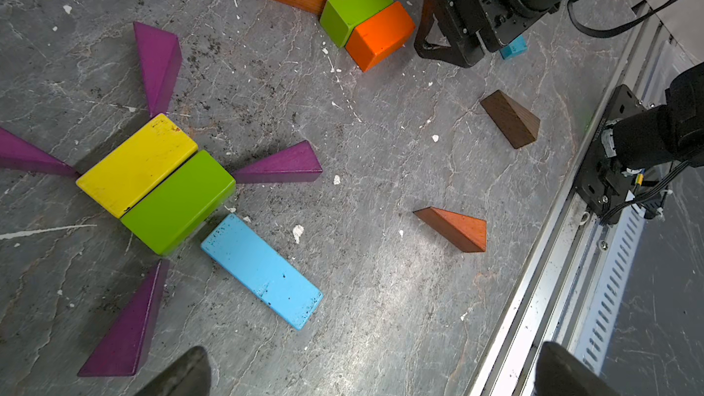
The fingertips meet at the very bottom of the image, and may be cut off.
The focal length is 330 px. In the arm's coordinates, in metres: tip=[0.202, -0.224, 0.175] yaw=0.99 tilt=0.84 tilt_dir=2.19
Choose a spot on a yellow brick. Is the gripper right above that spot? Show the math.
Yellow brick: at (156, 150)
Where the gripper would land: (293, 323)
Gap right in the image ≈ -0.092 m
Gap up in the image ≈ 0.099 m
Image right, in the arm's axes = (cos(yaw), sin(yaw)) = (cos(0.99), sin(0.99)) = (0.549, 0.836)
Image up, in the arm's axes = (-sin(yaw), cos(yaw)) = (-0.836, 0.549)
Move = gap right × image right + gap up × image up = -0.092 × (0.549, 0.836) + 0.099 × (-0.836, 0.549) = (-0.133, -0.023) m
New position = tip + move = (0.202, -0.224) + (-0.133, -0.023) = (0.069, -0.247) m
Distance to move = √((-0.133)² + (-0.023)²) = 0.135 m
Lined up (within 0.02 m)? 0.135 ≥ 0.02, so no
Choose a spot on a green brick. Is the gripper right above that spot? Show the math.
Green brick: at (176, 207)
Where the gripper would land: (293, 323)
Gap right in the image ≈ -0.078 m
Gap up in the image ≈ 0.066 m
Image right, in the arm's axes = (cos(yaw), sin(yaw)) = (cos(0.99), sin(0.99)) = (0.549, 0.836)
Image up, in the arm's axes = (-sin(yaw), cos(yaw)) = (-0.836, 0.549)
Move = gap right × image right + gap up × image up = -0.078 × (0.549, 0.836) + 0.066 × (-0.836, 0.549) = (-0.098, -0.029) m
New position = tip + move = (0.202, -0.224) + (-0.098, -0.029) = (0.104, -0.253) m
Distance to move = √((-0.098)² + (-0.029)²) = 0.102 m
Lined up (within 0.02 m)? 0.102 ≥ 0.02, so no
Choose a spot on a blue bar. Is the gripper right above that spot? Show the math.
Blue bar: at (235, 246)
Where the gripper would land: (293, 323)
Gap right in the image ≈ -0.042 m
Gap up in the image ≈ 0.048 m
Image right, in the arm's axes = (cos(yaw), sin(yaw)) = (cos(0.99), sin(0.99)) = (0.549, 0.836)
Image up, in the arm's axes = (-sin(yaw), cos(yaw)) = (-0.836, 0.549)
Move = gap right × image right + gap up × image up = -0.042 × (0.549, 0.836) + 0.048 × (-0.836, 0.549) = (-0.063, -0.009) m
New position = tip + move = (0.202, -0.224) + (-0.063, -0.009) = (0.139, -0.233) m
Distance to move = √((-0.063)² + (-0.009)²) = 0.064 m
Lined up (within 0.02 m)? 0.064 ≥ 0.02, so no
